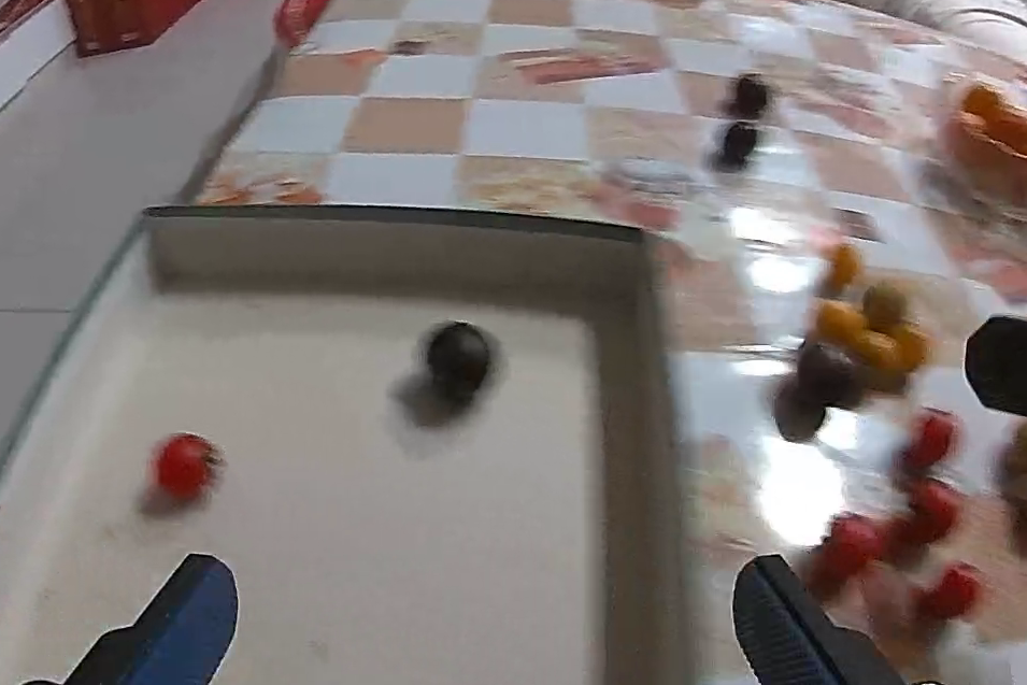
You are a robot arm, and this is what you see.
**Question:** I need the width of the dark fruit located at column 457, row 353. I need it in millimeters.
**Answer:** Approximately 23 mm.

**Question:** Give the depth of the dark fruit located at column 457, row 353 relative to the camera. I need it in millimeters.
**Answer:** Approximately 213 mm.

